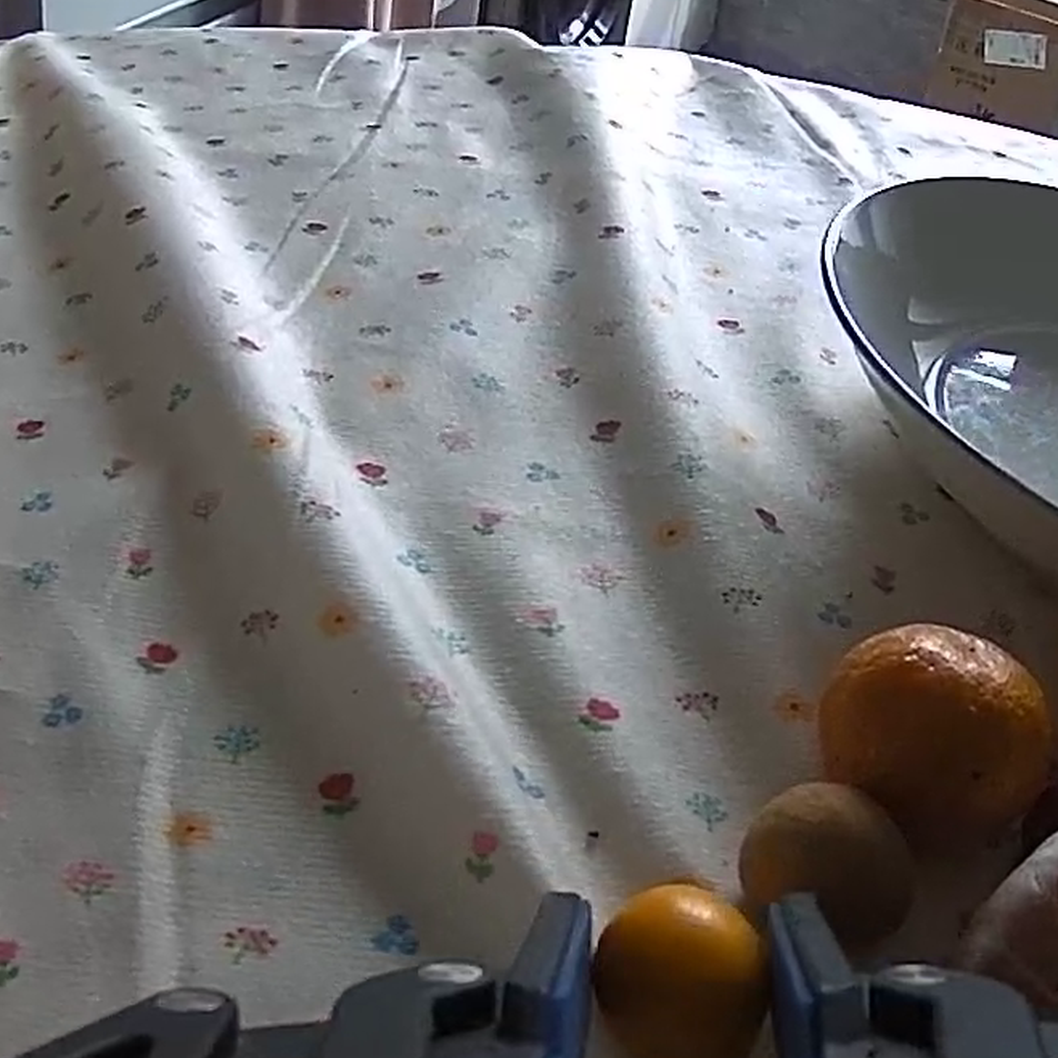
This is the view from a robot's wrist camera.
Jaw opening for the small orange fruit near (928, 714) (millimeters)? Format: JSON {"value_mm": 40}
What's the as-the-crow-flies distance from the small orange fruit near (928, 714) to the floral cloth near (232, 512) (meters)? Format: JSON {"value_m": 0.139}
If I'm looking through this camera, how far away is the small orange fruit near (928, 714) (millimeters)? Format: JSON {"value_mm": 188}
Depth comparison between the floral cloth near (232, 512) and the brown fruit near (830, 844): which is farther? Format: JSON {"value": "floral cloth"}
